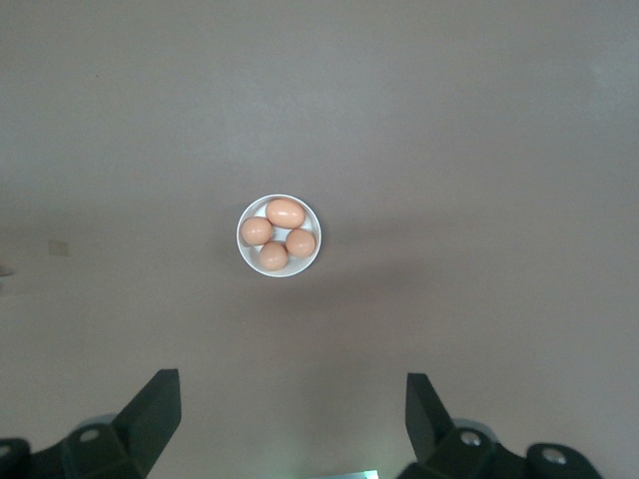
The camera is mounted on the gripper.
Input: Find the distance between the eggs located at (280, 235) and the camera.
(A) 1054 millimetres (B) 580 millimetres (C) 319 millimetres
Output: (B)
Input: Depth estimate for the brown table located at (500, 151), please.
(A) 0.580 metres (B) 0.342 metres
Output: (A)
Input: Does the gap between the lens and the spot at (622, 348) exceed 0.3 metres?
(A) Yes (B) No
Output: (A)
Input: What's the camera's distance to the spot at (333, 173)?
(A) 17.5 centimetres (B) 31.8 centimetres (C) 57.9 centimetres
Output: (C)
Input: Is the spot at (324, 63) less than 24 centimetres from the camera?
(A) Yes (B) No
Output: (B)
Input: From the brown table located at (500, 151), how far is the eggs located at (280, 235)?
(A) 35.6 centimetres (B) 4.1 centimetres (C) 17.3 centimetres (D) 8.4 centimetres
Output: (A)
